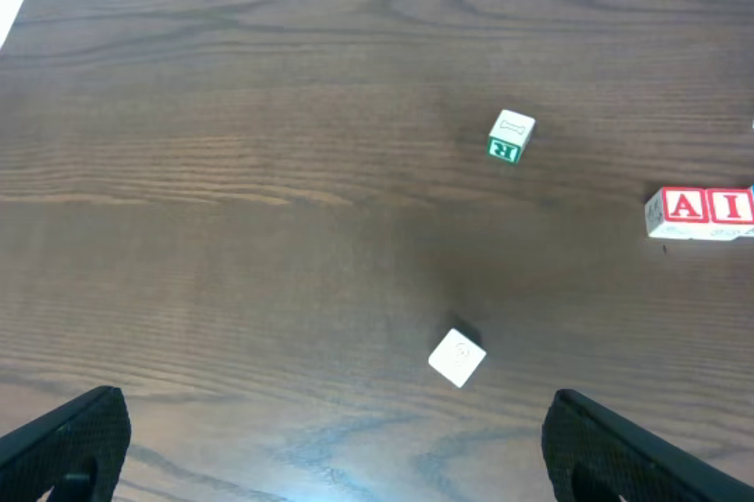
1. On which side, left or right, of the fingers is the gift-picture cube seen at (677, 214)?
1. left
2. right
2
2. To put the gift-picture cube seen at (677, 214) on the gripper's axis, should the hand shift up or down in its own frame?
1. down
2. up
1
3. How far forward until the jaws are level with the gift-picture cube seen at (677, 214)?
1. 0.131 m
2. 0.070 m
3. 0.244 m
3
